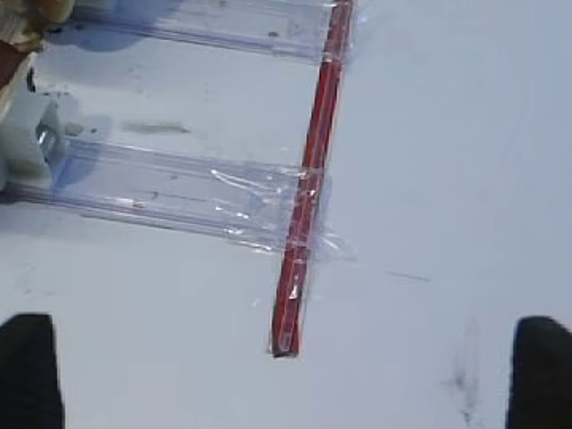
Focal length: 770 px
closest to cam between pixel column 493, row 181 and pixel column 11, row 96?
pixel column 11, row 96
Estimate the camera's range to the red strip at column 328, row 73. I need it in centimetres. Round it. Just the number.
36
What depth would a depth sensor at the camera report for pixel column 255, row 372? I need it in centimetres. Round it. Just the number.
29
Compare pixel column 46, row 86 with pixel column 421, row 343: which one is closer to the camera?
pixel column 421, row 343
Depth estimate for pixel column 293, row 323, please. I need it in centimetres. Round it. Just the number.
30
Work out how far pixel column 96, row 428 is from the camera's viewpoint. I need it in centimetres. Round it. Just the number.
27
